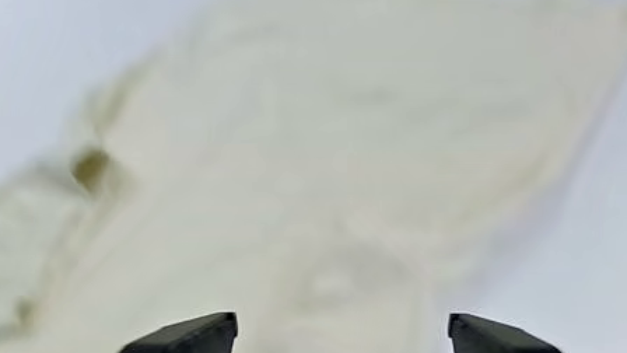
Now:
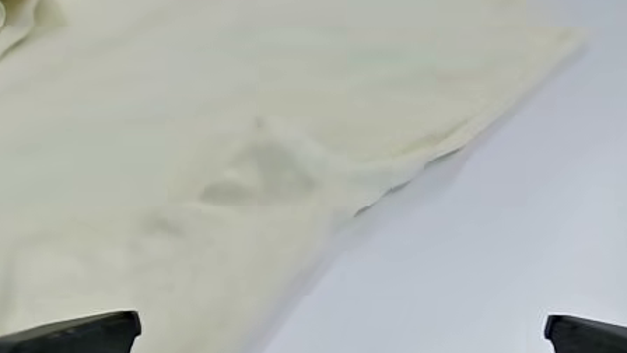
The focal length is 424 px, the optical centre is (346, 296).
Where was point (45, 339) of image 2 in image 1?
on the gripper
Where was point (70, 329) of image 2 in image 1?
on the gripper
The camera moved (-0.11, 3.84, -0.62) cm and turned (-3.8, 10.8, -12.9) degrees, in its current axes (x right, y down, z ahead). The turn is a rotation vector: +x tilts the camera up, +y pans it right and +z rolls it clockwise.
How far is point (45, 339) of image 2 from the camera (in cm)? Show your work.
Same point in image 1: it moves with the camera, so can't triangulate
Depth by eye ≈ 7.1 cm
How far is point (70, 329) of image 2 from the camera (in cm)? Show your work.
Same point in image 1: it moves with the camera, so can't triangulate
Depth by eye ≈ 7.8 cm
